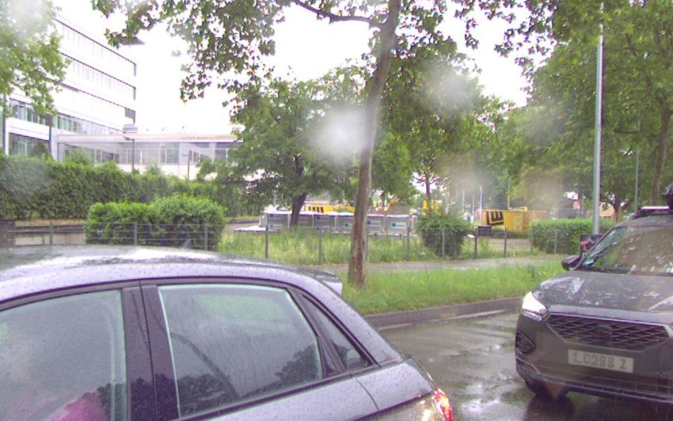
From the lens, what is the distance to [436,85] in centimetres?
1597

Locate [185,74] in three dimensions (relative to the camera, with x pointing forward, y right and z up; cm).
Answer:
(1349, -291, 252)

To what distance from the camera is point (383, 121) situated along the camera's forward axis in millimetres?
17740

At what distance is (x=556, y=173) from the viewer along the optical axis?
50300 mm

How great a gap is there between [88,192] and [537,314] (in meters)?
21.7

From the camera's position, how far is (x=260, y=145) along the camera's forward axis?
3303 centimetres

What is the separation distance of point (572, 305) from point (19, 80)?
32.0m

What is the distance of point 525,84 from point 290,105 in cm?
1124

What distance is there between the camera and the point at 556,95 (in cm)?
2656

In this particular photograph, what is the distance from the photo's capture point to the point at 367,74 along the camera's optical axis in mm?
17304

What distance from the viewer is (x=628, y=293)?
19.1ft

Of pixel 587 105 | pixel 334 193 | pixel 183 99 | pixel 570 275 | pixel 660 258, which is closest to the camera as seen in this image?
pixel 570 275

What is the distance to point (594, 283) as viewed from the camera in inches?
243

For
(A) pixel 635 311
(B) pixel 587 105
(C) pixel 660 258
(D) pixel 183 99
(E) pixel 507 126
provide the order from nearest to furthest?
1. (A) pixel 635 311
2. (C) pixel 660 258
3. (D) pixel 183 99
4. (B) pixel 587 105
5. (E) pixel 507 126

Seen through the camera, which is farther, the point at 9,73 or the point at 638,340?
the point at 9,73

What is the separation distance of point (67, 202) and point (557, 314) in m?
20.5

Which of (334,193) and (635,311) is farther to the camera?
(334,193)

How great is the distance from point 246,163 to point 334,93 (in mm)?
5238

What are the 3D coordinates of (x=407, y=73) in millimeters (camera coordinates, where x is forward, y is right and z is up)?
(17297, 1584, 3102)

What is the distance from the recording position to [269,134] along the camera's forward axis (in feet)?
109

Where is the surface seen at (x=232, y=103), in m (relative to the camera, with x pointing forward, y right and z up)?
(15.24, -2.26, 2.22)

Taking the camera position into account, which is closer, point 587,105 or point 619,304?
point 619,304

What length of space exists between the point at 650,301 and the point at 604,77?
806 inches
